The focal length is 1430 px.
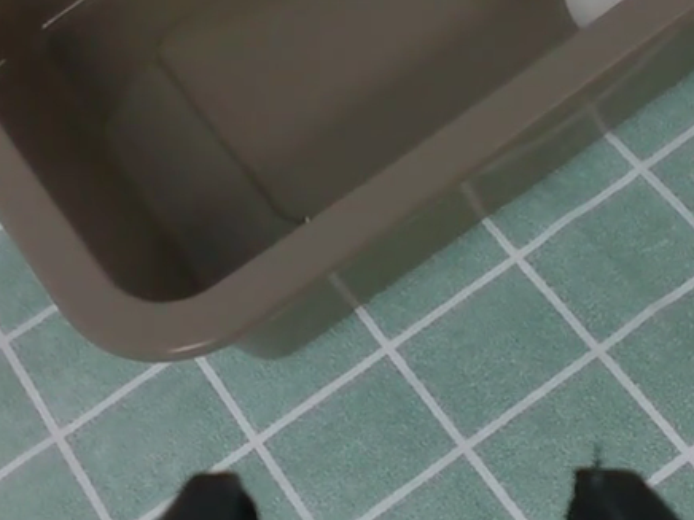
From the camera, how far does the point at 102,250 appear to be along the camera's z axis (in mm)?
376

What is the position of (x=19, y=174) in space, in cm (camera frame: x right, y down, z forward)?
(-8.5, -2.2, 37.3)

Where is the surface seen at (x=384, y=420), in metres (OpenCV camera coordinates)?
(0.011, 0.047, 0.419)

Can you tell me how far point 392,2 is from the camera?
1.599 feet

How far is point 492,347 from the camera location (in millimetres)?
423

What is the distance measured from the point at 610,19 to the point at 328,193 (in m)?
0.127

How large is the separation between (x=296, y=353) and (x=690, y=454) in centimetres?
11.9

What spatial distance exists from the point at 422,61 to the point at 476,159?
13.1 centimetres

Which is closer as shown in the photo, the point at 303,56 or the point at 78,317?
the point at 78,317

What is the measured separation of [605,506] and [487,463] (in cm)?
30.3

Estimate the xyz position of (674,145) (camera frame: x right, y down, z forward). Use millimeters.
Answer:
(101, -35, 442)

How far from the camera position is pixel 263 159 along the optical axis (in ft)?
1.535

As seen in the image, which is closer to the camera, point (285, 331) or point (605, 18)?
point (605, 18)

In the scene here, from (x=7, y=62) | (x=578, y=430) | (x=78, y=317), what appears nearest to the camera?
(x=78, y=317)

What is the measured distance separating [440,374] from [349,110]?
9.9 cm

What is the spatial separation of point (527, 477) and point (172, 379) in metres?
0.113

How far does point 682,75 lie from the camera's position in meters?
0.445

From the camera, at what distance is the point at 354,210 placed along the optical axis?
0.350 m

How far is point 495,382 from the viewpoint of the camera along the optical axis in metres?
0.418

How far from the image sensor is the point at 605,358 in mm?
414

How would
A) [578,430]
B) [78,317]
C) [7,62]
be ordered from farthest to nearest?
[7,62], [578,430], [78,317]

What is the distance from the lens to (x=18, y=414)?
44.5 cm
